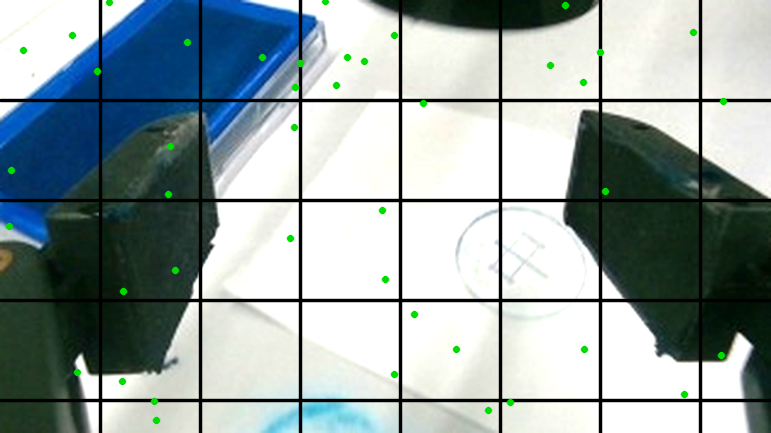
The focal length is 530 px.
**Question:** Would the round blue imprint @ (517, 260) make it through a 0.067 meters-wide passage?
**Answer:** Yes

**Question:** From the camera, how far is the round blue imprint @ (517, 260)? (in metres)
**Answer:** 0.166 meters

